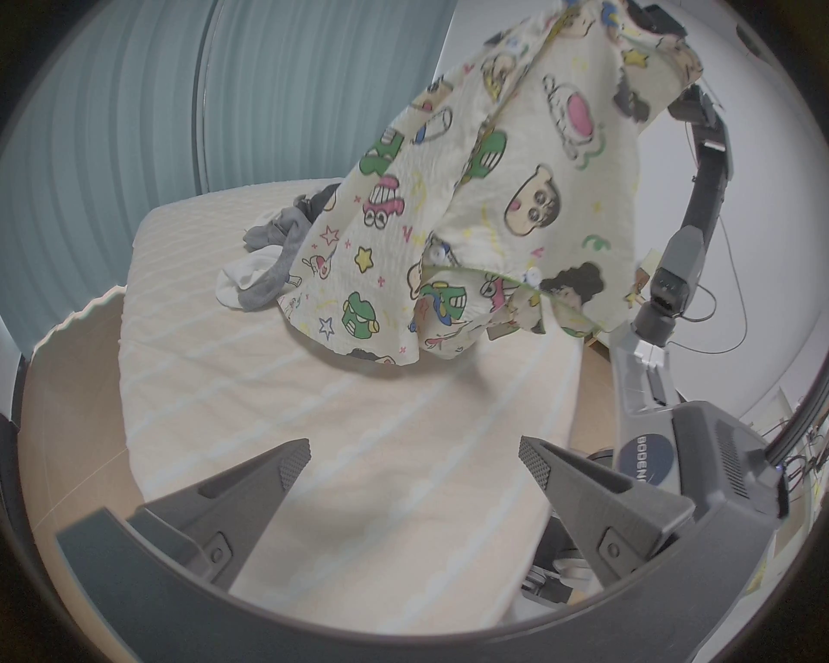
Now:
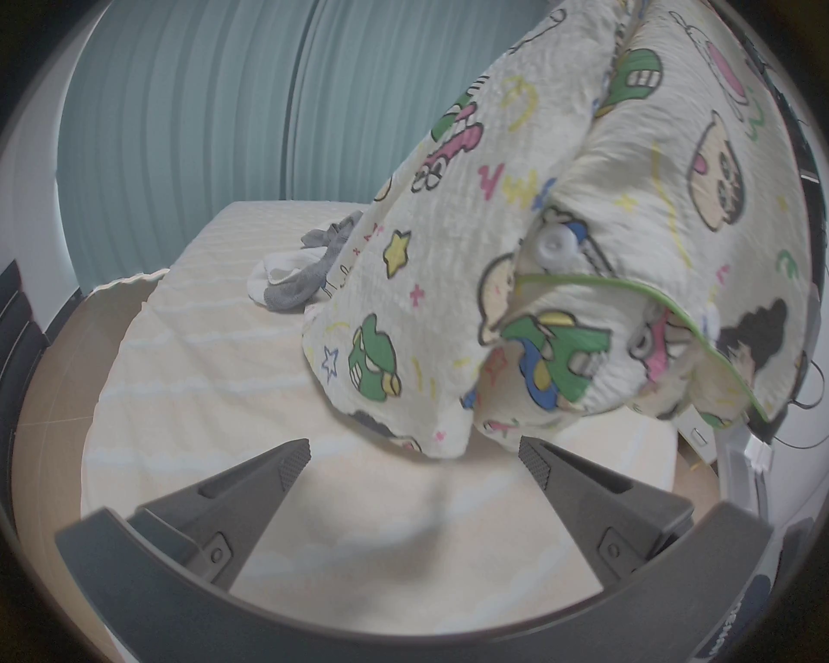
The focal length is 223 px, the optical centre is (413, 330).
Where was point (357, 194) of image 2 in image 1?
[273, 171]
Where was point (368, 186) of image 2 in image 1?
[281, 159]
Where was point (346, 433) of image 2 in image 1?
[343, 376]
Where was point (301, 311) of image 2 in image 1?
[274, 304]
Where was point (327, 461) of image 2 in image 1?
[334, 398]
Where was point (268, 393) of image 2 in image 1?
[278, 370]
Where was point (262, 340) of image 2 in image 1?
[253, 336]
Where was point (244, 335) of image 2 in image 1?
[237, 336]
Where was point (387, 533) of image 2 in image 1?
[385, 427]
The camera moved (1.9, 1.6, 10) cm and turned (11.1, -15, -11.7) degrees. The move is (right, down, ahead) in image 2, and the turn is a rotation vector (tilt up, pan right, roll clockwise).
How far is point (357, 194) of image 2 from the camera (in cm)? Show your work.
Same point in image 1: (273, 171)
Lens distortion: too large to triangulate
Depth by eye: about 126.8 cm
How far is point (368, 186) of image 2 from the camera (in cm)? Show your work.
Same point in image 1: (281, 159)
Lens distortion: too large to triangulate
Depth by eye: about 126.0 cm
